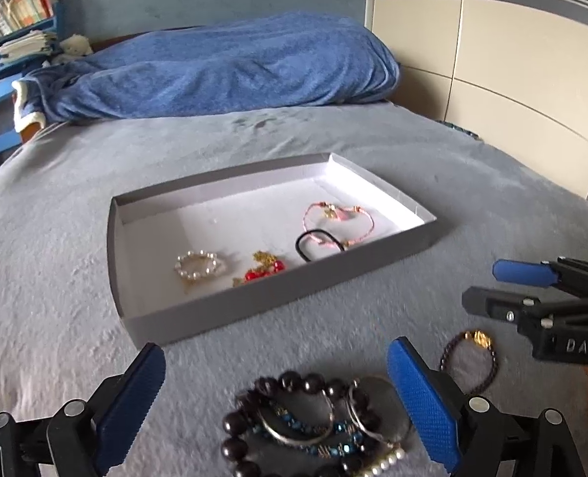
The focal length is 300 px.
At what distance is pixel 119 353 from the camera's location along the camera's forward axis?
0.572 feet

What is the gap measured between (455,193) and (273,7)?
170.2 cm

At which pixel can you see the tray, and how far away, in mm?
[276, 300], 215 mm

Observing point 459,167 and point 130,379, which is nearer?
point 130,379

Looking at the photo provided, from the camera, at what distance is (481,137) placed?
1236mm

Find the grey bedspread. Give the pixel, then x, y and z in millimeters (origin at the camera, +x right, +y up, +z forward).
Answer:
[33,331], at (-215, -73, 170)

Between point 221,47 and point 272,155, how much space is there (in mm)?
764

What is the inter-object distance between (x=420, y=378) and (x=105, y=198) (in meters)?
0.423

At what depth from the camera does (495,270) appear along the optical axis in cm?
21.1

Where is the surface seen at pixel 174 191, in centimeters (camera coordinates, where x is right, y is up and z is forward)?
(-13.4, 5.5, 32.0)

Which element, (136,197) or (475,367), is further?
(136,197)

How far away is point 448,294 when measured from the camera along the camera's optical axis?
243mm

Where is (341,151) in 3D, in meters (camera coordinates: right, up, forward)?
(0.089, 0.163, 0.544)

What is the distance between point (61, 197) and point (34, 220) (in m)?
0.068

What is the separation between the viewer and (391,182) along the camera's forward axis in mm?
438

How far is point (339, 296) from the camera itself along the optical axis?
0.235m

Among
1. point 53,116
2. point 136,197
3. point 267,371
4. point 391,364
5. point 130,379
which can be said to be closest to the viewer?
point 130,379

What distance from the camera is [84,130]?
69.1 cm

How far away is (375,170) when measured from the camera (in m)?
0.471
